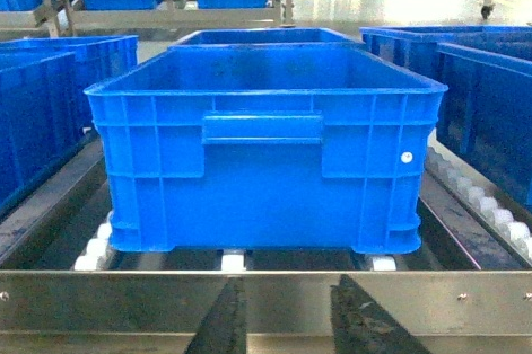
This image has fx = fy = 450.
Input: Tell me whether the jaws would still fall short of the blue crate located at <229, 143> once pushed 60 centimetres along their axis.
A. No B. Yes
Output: A
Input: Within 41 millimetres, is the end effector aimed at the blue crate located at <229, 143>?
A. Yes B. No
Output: B
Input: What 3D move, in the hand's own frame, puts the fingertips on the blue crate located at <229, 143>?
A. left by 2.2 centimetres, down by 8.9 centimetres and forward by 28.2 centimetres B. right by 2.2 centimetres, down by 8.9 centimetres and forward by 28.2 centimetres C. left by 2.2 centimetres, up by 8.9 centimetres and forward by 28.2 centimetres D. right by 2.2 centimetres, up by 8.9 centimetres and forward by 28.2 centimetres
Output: A
